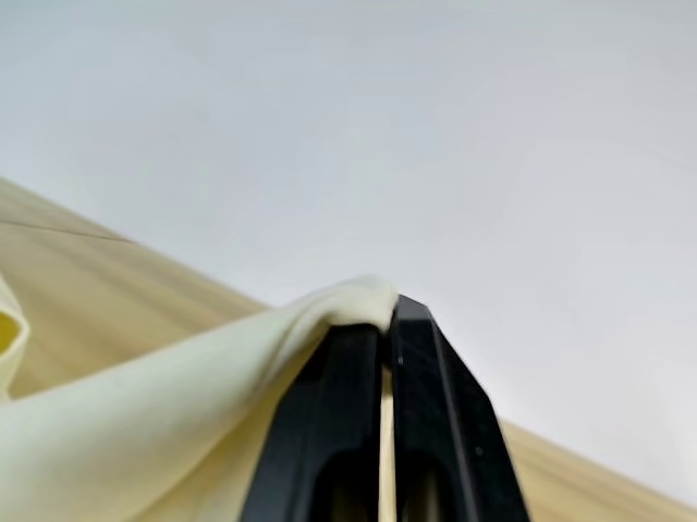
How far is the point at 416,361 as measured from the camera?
63 mm

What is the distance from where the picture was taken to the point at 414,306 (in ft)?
0.253

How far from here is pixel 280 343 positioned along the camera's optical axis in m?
0.072

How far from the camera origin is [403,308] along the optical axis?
2.98 inches

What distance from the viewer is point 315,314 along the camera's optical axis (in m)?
0.073

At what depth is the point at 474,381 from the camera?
64 millimetres

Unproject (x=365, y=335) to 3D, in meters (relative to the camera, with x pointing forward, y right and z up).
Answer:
(0.068, 0.002, -0.012)

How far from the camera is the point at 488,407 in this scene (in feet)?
0.201

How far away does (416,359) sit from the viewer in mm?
63

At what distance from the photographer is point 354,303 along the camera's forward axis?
0.074 m
